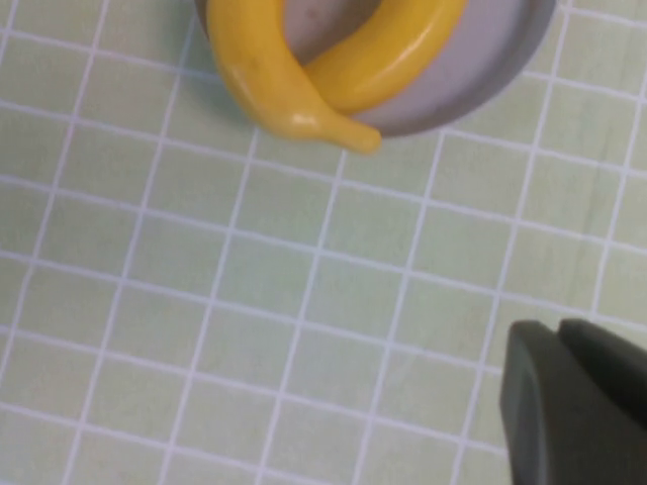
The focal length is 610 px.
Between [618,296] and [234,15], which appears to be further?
[618,296]

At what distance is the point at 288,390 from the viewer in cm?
31.5

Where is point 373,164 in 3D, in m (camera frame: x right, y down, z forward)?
(0.031, -0.046, 0.325)

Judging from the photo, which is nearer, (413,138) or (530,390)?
(530,390)

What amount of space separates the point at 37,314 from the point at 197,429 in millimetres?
101

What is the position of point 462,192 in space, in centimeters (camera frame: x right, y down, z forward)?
(7.9, -3.1, 32.5)

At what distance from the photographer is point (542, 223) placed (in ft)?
1.067

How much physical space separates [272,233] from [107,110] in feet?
0.356

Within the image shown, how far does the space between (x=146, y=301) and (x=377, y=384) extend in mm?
128

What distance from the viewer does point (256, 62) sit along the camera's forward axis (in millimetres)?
281

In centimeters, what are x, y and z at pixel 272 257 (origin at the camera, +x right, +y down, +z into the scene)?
(-2.2, 0.4, 32.0)

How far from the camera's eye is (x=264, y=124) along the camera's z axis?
292 millimetres

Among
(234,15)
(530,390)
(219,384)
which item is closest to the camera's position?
(530,390)

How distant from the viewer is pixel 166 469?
1.017 ft

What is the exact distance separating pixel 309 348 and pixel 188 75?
0.520 ft

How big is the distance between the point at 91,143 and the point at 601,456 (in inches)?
11.93

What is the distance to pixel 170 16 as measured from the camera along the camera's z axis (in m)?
0.328

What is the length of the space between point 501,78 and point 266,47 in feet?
0.405

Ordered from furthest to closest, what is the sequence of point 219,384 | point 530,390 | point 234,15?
point 219,384, point 234,15, point 530,390

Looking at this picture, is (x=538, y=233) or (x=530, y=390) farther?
(x=538, y=233)

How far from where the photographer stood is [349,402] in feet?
1.034

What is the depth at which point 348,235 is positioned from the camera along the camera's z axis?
32.1cm

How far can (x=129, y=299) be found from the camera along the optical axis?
1.037 ft
